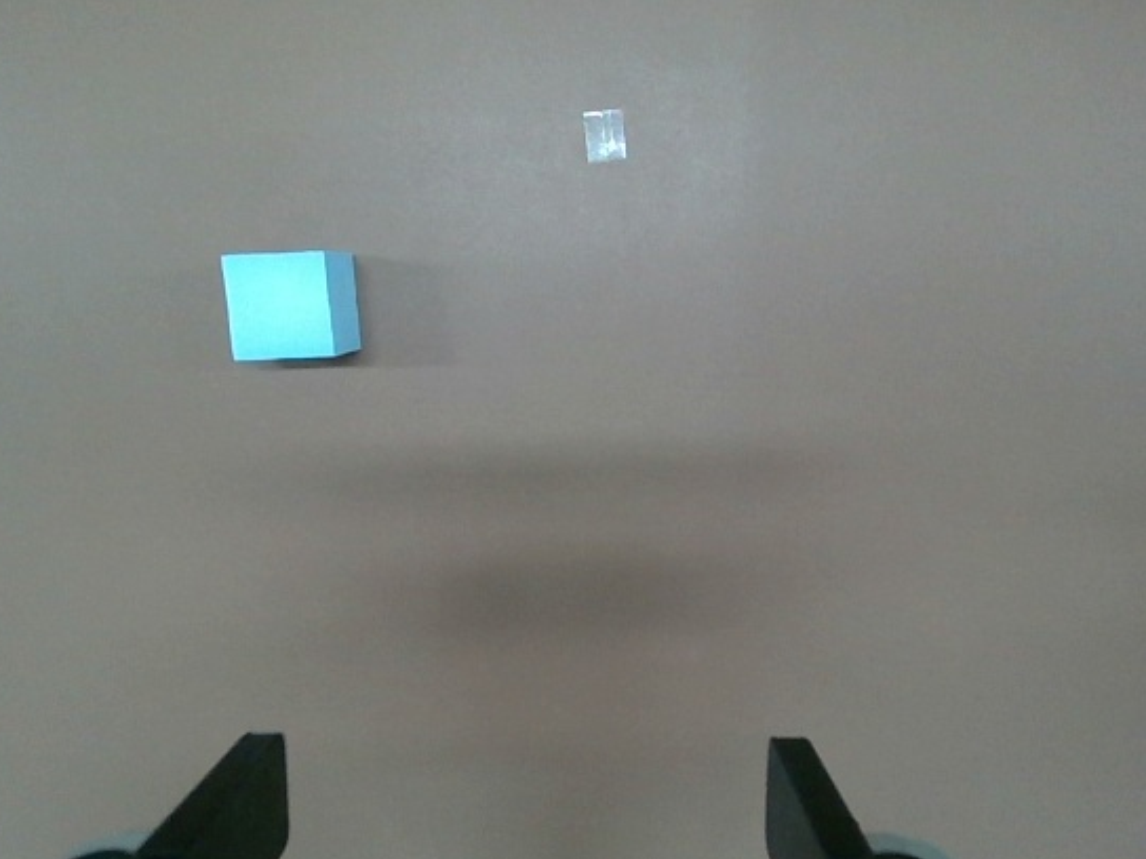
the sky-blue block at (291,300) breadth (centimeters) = 7.4
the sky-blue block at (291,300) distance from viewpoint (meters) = 0.473
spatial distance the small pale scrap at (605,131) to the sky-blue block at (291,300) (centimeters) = 21.3
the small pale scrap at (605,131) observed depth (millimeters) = 497
